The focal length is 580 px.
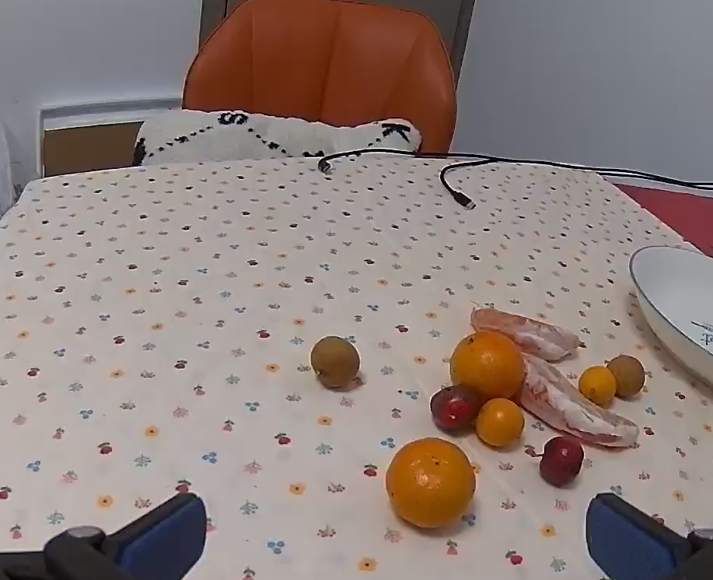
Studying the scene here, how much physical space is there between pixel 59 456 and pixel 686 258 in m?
0.512

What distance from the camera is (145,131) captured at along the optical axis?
907 millimetres

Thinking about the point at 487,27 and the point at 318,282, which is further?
the point at 487,27

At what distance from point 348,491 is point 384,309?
15.9cm

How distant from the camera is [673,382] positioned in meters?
0.361

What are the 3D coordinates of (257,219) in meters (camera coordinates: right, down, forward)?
(-0.084, -0.060, 0.484)

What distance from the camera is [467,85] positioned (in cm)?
186.9

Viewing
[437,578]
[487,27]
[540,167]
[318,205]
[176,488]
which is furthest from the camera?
[487,27]

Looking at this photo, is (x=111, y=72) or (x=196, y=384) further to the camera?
(x=111, y=72)

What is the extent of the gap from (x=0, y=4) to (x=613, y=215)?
166.1cm

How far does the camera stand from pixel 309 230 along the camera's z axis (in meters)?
0.479

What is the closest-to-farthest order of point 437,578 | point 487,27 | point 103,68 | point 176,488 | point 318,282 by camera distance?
point 437,578, point 176,488, point 318,282, point 103,68, point 487,27

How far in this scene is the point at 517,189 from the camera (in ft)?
2.113

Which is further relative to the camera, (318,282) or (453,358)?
(318,282)

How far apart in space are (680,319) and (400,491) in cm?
32.8

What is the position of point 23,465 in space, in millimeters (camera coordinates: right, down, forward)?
(-163, 79, 238)

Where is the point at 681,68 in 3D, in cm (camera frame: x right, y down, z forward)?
(69.8, -51.2, 106.9)

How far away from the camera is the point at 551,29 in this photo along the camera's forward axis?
57.40 inches

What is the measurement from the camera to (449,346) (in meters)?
0.364

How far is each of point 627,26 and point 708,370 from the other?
118.4cm

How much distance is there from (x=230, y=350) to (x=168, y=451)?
0.275 ft

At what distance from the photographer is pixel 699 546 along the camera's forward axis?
8.0 centimetres

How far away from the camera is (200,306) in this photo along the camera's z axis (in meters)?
0.368
